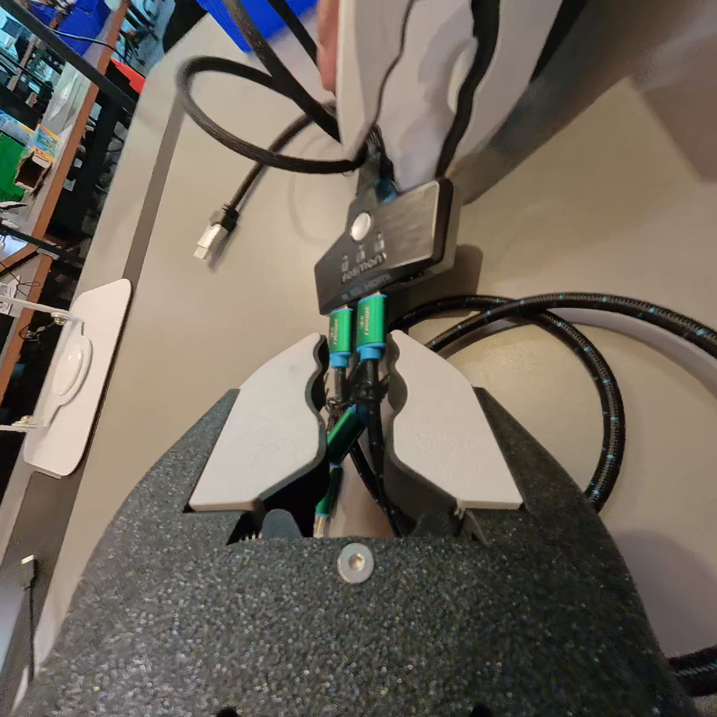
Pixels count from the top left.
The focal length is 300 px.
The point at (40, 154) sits 1.283 m from the camera.
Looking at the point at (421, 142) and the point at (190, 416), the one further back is the point at (190, 416).
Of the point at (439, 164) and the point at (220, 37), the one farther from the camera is the point at (220, 37).
